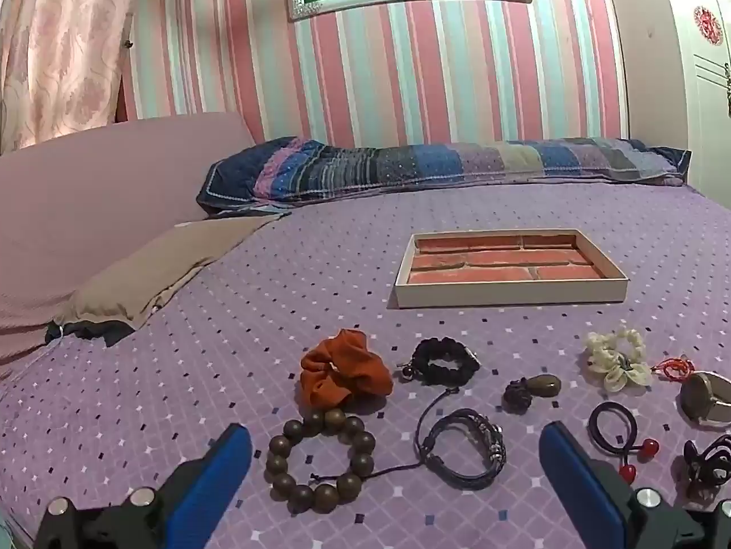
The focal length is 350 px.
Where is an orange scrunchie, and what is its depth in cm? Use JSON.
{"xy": [358, 372], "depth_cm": 30.5}
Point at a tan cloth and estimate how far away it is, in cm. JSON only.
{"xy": [138, 285], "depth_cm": 66.0}
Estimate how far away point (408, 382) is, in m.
0.345
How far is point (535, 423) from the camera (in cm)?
27.7
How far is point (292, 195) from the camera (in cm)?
130.6
